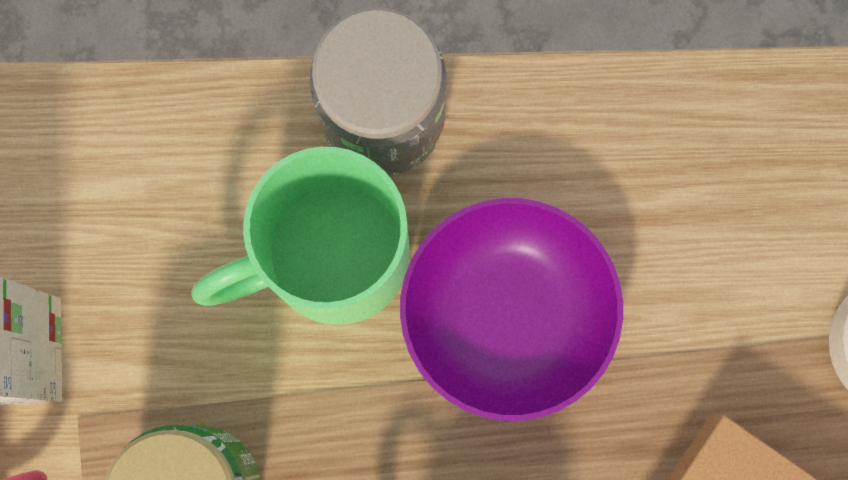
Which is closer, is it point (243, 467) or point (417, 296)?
point (243, 467)

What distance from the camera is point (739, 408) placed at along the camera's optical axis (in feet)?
2.50

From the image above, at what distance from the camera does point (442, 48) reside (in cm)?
161.1

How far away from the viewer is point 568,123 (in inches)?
30.93

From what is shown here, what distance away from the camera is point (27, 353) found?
0.70m

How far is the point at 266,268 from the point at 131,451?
0.378 ft

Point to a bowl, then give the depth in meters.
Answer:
(511, 309), 0.766 meters

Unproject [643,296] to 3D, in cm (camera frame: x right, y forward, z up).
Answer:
(11.9, 77.3, -3.1)

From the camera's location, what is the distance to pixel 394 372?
2.519ft

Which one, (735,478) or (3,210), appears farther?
(3,210)

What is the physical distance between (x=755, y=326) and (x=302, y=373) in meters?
0.25

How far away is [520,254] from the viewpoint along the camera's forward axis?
76.9 centimetres

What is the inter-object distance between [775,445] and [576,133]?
0.20 meters

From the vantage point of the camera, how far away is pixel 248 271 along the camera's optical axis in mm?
688

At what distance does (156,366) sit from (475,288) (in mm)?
177

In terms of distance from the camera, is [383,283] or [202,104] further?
[202,104]

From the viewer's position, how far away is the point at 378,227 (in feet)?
2.54

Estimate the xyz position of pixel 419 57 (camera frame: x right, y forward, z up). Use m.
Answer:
(-0.002, 0.683, 0.088)
